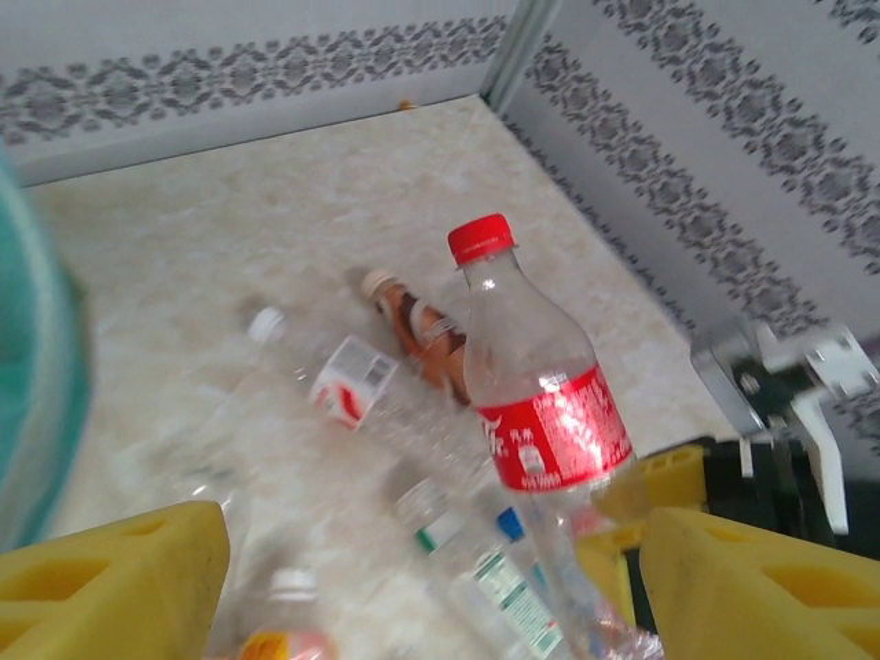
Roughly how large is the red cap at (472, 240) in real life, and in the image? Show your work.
Real span ≈ 2.9 cm
Endpoints: (452, 248), (510, 227)
Apparent span = √((510 - 452)² + (248 - 227)²) = 62 px
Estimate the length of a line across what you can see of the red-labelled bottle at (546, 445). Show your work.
Real span ≈ 6.2 cm
Endpoints: (497, 465), (619, 416)
Apparent span = √((619 - 497)² + (465 - 416)²) = 131 px
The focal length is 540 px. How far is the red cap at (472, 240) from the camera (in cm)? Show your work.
Depth = focal length · real span / apparent span = 540 · 2.9 / 62 = 25.3 cm
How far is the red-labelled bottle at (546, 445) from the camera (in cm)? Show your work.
Depth = focal length · real span / apparent span = 540 · 6.2 / 131 = 25.6 cm
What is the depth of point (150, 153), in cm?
54.8
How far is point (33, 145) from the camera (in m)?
0.47
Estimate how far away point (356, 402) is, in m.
0.43
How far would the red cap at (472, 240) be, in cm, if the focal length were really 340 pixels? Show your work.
Depth = focal length · real span / apparent span = 340 · 2.9 / 62 = 15.9 cm
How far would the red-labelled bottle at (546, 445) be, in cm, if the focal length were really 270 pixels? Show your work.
Depth = focal length · real span / apparent span = 270 · 6.2 / 131 = 12.8 cm
